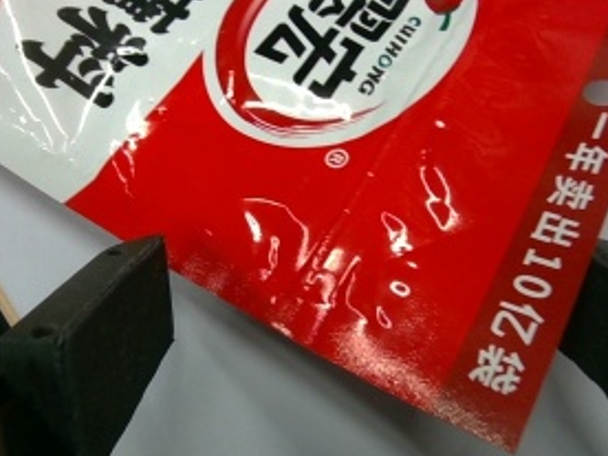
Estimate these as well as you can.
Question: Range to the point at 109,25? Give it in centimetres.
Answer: 12.8 centimetres

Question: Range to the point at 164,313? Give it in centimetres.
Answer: 9.5 centimetres

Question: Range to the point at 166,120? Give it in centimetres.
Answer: 11.8 centimetres

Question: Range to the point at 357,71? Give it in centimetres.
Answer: 11.8 centimetres

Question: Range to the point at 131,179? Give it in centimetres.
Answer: 11.2 centimetres

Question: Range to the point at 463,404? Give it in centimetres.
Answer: 7.6 centimetres

